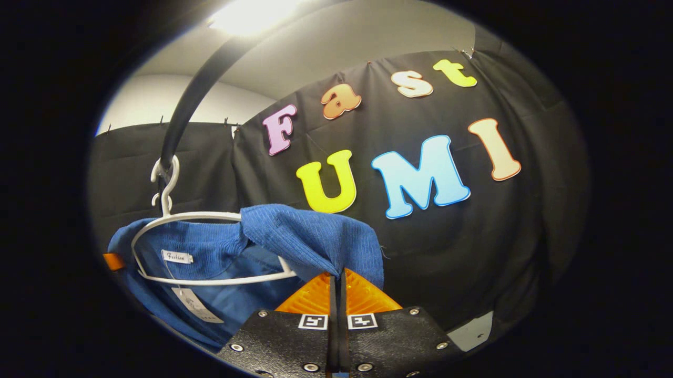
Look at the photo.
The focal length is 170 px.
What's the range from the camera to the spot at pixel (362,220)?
71.8 cm.
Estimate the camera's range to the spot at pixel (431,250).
55.4 cm.
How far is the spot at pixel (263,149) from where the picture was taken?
100.0 cm.
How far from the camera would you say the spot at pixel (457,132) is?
52.6 cm.
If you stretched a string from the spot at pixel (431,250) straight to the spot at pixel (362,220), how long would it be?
33.4 cm.
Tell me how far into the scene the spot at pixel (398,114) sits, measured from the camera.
64.9 cm.
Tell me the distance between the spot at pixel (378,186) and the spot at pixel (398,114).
38.6 cm.
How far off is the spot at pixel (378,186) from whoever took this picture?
69.3 cm.
